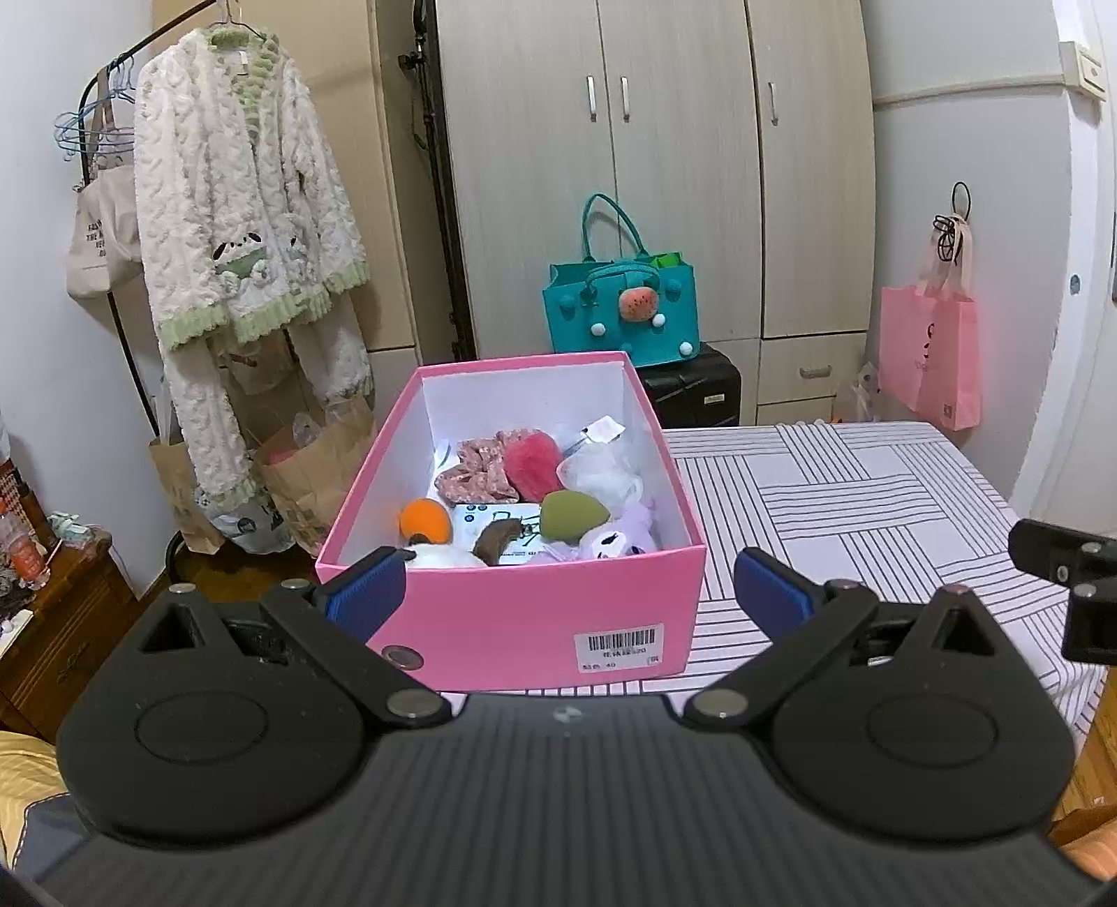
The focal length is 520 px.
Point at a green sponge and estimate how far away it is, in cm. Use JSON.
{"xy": [567, 515], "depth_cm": 37.3}
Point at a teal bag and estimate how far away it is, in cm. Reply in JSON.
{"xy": [583, 294], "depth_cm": 93.8}
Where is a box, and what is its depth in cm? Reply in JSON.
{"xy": [494, 628], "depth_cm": 25.7}
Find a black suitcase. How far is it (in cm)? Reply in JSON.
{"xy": [696, 391], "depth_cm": 101.3}
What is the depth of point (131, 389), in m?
1.05
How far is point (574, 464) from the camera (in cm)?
41.7
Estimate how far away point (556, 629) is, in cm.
25.9
